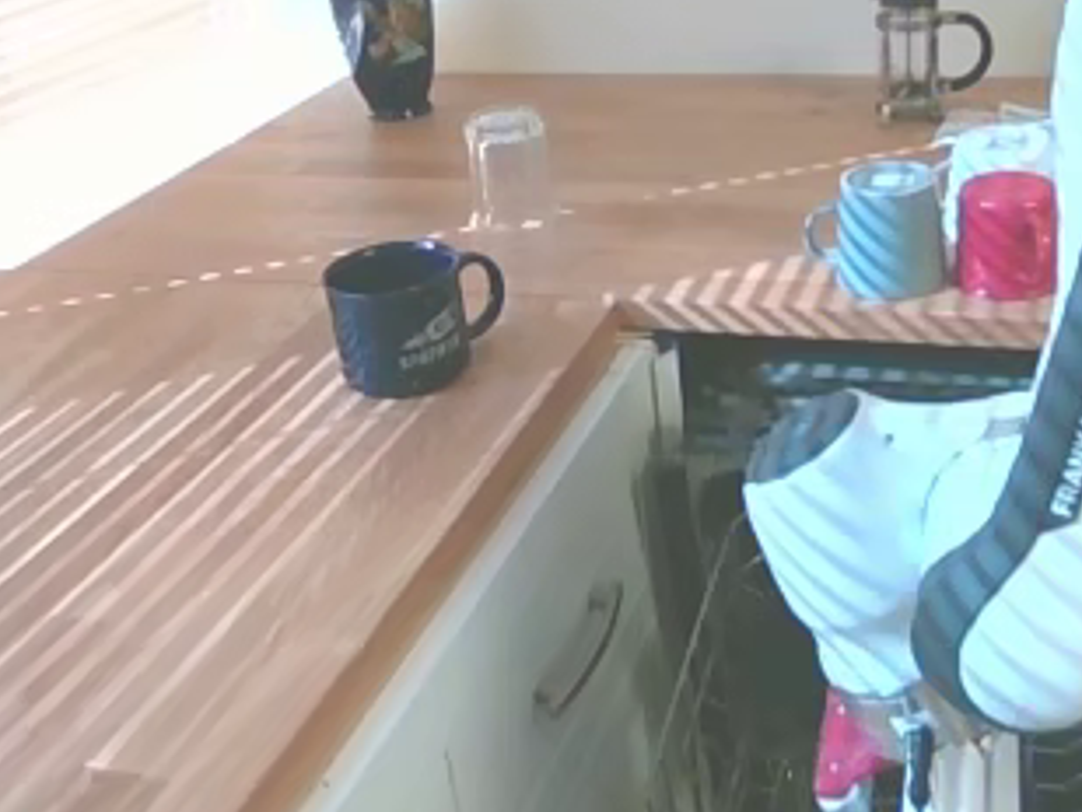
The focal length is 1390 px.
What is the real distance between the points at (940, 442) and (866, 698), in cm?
13.9
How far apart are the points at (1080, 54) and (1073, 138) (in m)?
0.035
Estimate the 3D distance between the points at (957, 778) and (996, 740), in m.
0.089
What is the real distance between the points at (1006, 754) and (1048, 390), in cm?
31.6
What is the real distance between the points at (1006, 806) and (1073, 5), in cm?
42.5
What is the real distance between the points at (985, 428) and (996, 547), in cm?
10.8
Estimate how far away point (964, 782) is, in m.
0.684
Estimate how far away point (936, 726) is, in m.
0.694
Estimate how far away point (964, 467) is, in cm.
65.2
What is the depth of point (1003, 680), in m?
0.572
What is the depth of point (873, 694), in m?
0.694
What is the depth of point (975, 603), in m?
0.572
